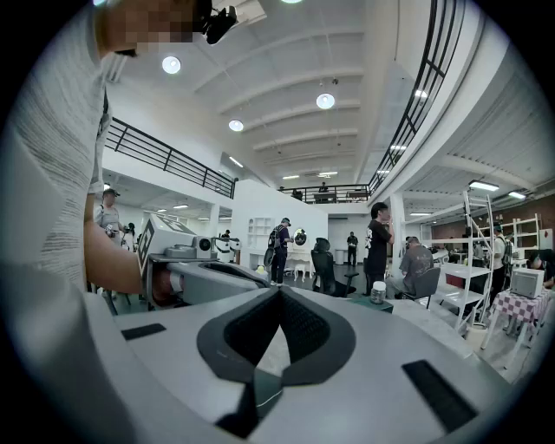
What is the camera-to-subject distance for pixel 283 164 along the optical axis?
766.4 centimetres

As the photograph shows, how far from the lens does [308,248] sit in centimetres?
427.5

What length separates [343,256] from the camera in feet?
18.937

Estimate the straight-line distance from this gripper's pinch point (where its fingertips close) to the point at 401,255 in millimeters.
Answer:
3748

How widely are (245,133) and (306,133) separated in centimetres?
299.8

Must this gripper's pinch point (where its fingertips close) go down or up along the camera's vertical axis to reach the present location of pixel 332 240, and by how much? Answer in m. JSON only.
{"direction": "down", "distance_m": 0.786}

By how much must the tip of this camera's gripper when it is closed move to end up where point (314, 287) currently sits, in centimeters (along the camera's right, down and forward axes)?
(52.0, 93.0, 174.6)

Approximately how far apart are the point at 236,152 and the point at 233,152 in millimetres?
180

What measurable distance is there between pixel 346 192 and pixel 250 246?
16.201 feet

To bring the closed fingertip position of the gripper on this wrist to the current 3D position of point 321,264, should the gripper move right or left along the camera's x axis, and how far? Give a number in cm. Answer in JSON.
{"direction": "right", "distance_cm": 58.8}

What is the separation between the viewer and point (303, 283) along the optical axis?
3.318m

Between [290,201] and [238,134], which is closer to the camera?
[290,201]

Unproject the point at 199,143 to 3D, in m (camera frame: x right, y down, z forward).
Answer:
(-3.034, -2.996, 4.005)

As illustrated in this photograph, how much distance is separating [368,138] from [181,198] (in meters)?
7.535

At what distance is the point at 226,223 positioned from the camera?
6032 millimetres

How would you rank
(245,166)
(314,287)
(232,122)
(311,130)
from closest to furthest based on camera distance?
(314,287) < (232,122) < (311,130) < (245,166)

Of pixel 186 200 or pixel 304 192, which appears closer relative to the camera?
pixel 186 200

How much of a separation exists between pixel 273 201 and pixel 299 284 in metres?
2.992

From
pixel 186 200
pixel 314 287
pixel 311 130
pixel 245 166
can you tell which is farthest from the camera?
pixel 245 166

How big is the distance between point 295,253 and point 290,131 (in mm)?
5590

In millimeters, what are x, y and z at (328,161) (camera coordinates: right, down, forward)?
(2861, -3716, 7215)

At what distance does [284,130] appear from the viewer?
18.052 ft

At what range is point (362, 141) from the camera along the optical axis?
15.902ft

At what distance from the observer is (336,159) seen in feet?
22.679

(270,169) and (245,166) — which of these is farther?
(270,169)

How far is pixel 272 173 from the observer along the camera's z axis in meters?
8.517

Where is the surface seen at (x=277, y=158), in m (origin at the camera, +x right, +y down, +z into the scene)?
(-0.168, -3.870, 7.304)
